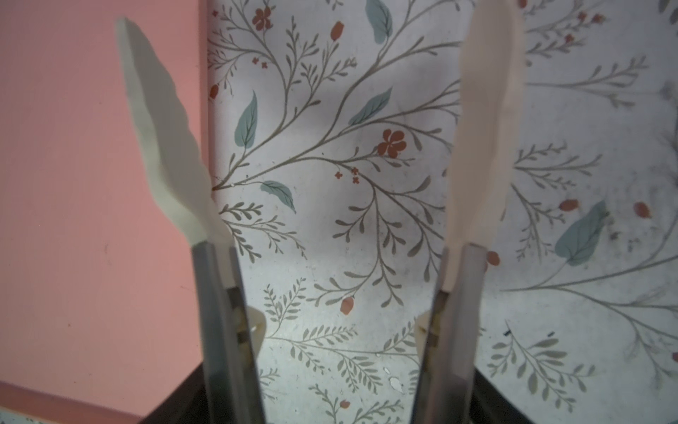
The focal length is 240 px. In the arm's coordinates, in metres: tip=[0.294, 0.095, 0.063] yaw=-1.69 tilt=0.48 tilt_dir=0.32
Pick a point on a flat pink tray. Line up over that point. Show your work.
Flat pink tray: at (92, 184)
Spot straight below the gripper: (352, 291)
Gap right in the picture ~ -0.188 m
Gap up in the picture ~ 0.062 m
Picture right, in the arm's axes = (cos(yaw), sin(yaw)) = (cos(-1.69), sin(-1.69)) = (-0.119, -0.993)
Picture up, in the arm's axes = (-sin(yaw), cos(yaw)) = (0.993, -0.119)
Move = gap right * picture right + gap up * picture up = -0.188 * (-0.119, -0.993) + 0.062 * (0.993, -0.119) = (0.084, 0.179) m
Goal = tip + move = (0.294, 0.095) + (0.084, 0.179) = (0.378, 0.274) m
Length of the move = sqrt(0.084**2 + 0.179**2) = 0.198 m
Lined up before moving (within 0.02 m)? 0.198 >= 0.02, so no
